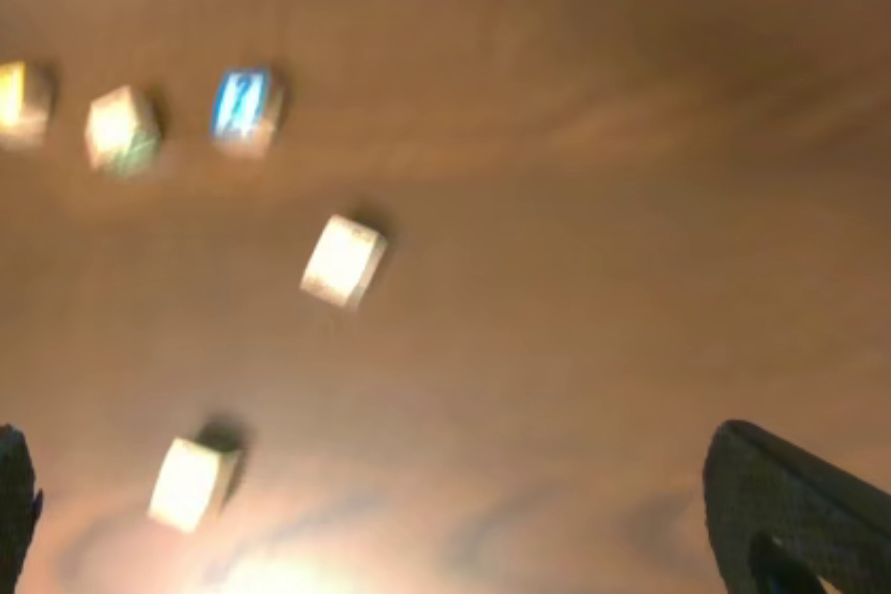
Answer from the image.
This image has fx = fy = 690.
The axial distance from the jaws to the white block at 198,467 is 211 mm.
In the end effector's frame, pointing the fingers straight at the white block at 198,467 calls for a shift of 88 mm left and 203 mm down.
